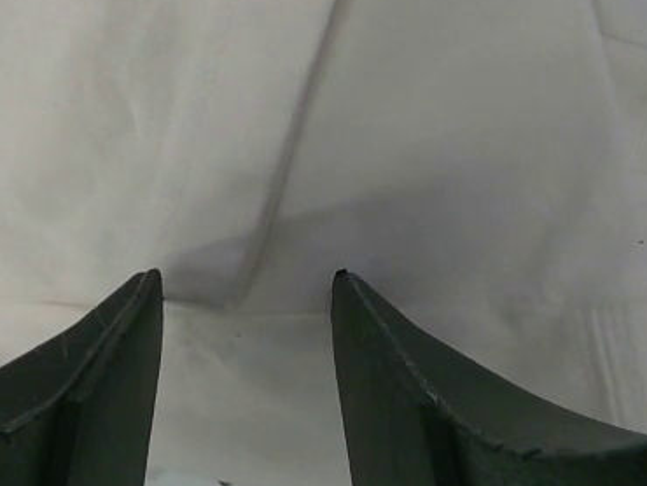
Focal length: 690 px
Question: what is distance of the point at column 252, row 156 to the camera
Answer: about 154 millimeters

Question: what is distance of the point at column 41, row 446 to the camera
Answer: about 65 millimeters

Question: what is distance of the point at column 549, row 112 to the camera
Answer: about 141 millimeters

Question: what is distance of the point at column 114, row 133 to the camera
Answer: about 158 millimeters

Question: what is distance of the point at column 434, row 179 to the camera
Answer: about 149 millimeters

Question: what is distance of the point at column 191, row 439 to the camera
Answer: about 182 millimeters

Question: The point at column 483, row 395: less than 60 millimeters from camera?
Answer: no

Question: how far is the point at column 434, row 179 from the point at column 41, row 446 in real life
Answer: about 104 millimeters

